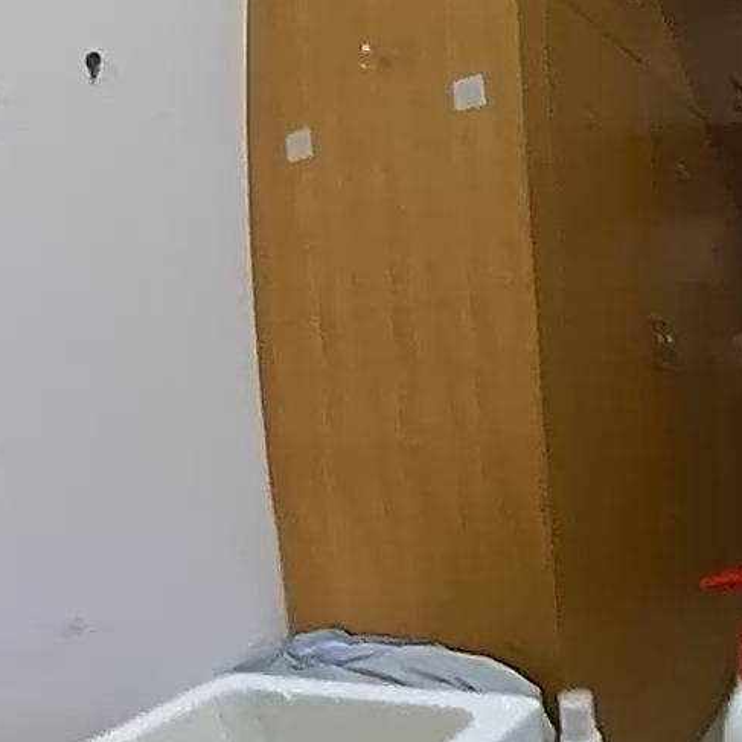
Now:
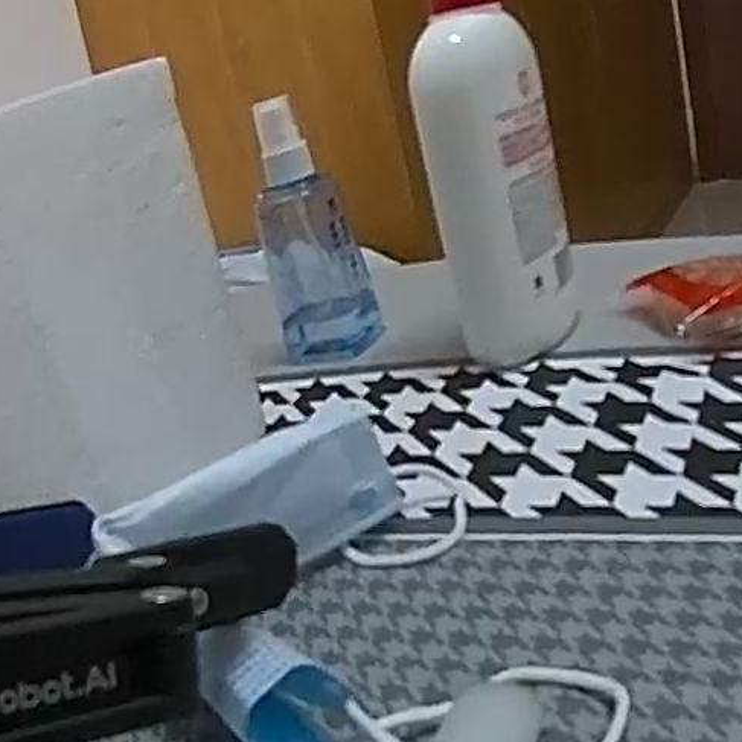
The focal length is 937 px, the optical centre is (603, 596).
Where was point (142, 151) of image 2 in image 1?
out of view
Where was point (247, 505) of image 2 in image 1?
out of view
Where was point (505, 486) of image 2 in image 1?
out of view
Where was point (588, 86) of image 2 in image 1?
[712, 504]
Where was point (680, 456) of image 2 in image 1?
out of view
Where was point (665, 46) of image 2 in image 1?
out of view
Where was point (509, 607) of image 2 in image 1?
out of view
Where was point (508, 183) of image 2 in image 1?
out of view
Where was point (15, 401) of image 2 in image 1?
out of view
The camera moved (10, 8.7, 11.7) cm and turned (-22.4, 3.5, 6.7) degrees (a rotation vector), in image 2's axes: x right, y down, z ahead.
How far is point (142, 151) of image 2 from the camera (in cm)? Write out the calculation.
Match in image 1: out of view, so can't triangulate
Depth ≈ 26.1 cm
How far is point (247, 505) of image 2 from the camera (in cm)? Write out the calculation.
Match in image 1: out of view, so can't triangulate
Depth ≈ 24.6 cm
